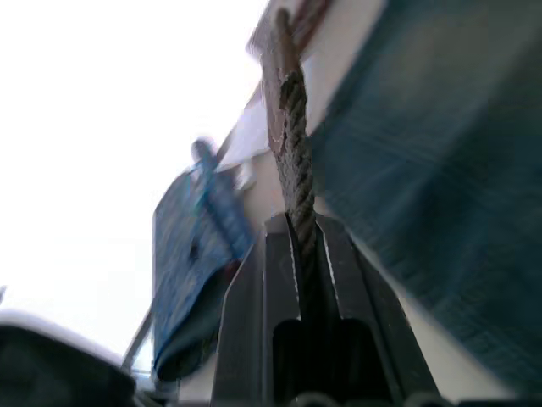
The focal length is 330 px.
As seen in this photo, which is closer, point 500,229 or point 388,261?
point 500,229

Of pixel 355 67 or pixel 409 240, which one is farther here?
pixel 355 67

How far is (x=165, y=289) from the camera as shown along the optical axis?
1.453ft

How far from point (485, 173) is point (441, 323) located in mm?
91

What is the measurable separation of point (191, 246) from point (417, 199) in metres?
0.306

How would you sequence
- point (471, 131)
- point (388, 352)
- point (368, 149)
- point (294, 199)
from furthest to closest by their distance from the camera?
point (368, 149) > point (471, 131) > point (294, 199) > point (388, 352)

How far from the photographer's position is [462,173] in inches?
8.17

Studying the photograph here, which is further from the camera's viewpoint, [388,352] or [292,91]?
[292,91]

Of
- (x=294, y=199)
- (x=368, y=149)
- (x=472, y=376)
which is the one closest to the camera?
(x=294, y=199)

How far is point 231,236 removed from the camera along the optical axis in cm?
38.1

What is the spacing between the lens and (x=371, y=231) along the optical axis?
25.0 cm

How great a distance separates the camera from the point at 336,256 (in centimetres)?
7.0

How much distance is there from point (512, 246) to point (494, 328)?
42mm

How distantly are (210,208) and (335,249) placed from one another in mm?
405

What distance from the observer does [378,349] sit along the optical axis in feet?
0.186

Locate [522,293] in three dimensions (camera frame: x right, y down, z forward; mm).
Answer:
(121, 45, 158)

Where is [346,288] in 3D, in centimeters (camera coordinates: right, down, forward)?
(1.5, 1.7, 6.4)

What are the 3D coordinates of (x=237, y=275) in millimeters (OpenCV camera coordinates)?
(-7, 16, 70)

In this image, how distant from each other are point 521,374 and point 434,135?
6.08 inches

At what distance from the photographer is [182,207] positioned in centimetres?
54.1

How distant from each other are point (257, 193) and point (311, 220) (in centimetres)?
36.8

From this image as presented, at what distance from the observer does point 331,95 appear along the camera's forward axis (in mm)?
377

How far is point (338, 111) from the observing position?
0.355 meters
